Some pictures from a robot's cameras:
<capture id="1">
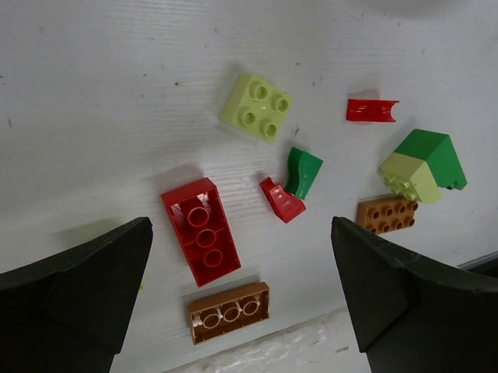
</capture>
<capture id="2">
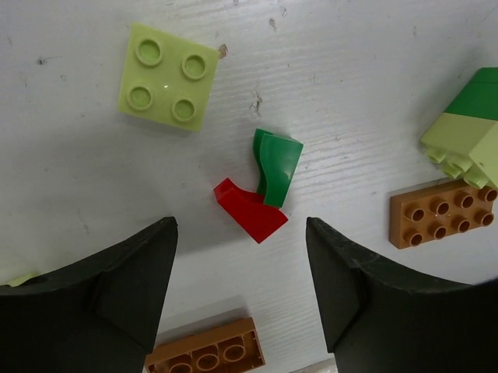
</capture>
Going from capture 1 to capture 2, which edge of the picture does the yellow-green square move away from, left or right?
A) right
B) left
A
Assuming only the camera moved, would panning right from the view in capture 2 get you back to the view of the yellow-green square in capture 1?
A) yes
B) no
B
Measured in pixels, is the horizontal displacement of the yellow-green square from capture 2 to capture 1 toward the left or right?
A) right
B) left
A
